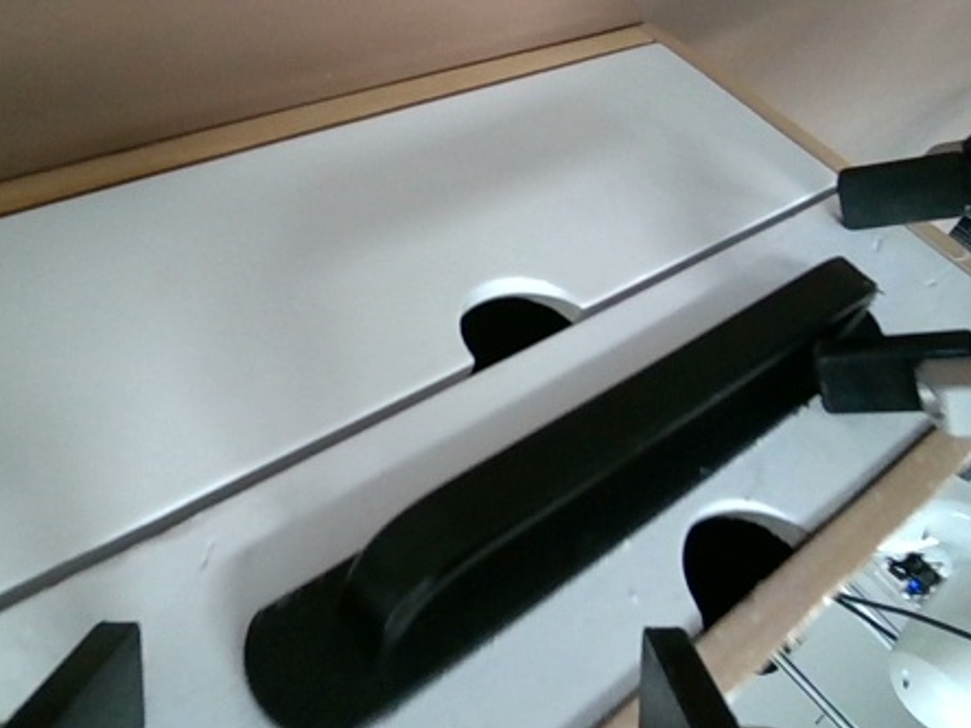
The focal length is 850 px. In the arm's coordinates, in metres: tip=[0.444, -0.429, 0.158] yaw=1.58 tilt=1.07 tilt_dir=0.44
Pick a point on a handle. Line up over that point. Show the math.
Handle: pixel (571, 490)
Where the gripper would land: (380, 624)
Gap right in the image ≈ 0.051 m
Gap up in the image ≈ -0.006 m, ignoring height (the point only appears above the landing spot because of the viewpoint)
Image right, in the arm's axes = (cos(yaw), sin(yaw)) = (cos(1.58), sin(1.58)) = (-0.009, 1.000)
Image up, in the arm's axes = (-sin(yaw), cos(yaw)) = (-1.000, -0.009)
Move = gap right × image right + gap up × image up = 0.051 × (-0.009, 1.000) + (-0.006) × (-1.000, -0.009) = (0.006, 0.051) m
Target = tip + move = (0.444, -0.429) + (0.006, 0.051) = (0.450, -0.378) m
Length of the move = √(0.006² + 0.051²) = 0.051 m
Already lined up (within 0.02 m)? 0.051 ≥ 0.02, so no
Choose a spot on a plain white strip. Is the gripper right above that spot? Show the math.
Plain white strip: pixel (180, 315)
Where the gripper would land: (380, 624)
Gap right in the image ≈ 0.006 m, ignoring height (the point only appears left of the landing spot because of the viewpoint)
Gap up in the image ≈ -0.014 m, ignoring height (the point only appears above the landing spot because of the viewpoint)
Image right, in the arm's axes = (cos(yaw), sin(yaw)) = (cos(1.58), sin(1.58)) = (-0.009, 1.000)
Image up, in the arm's axes = (-sin(yaw), cos(yaw)) = (-1.000, -0.009)
Move = gap right × image right + gap up × image up = 0.006 × (-0.009, 1.000) + (-0.014) × (-1.000, -0.009) = (0.014, 0.006) m
Target = tip + move = (0.444, -0.429) + (0.014, 0.006) = (0.458, -0.423) m
Length of the move = √(0.014² + 0.006²) = 0.015 m
Lined up (within 0.02 m)? 0.015 < 0.02, so yes
